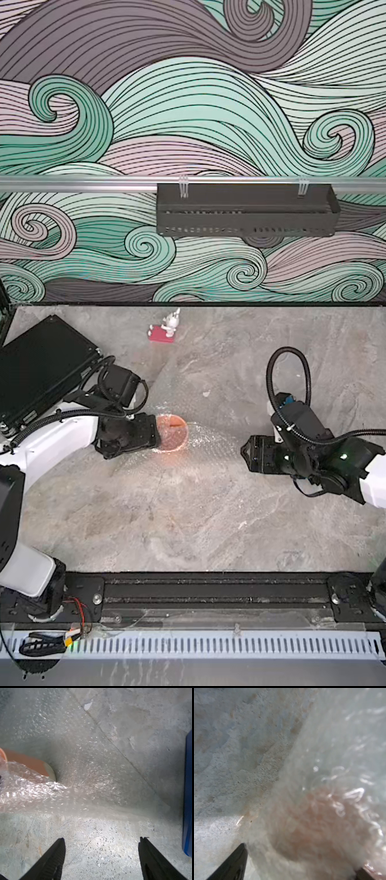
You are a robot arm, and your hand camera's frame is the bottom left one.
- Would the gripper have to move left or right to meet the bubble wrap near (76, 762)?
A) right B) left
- B)
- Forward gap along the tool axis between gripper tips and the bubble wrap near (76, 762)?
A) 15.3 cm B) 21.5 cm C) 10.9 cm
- A)
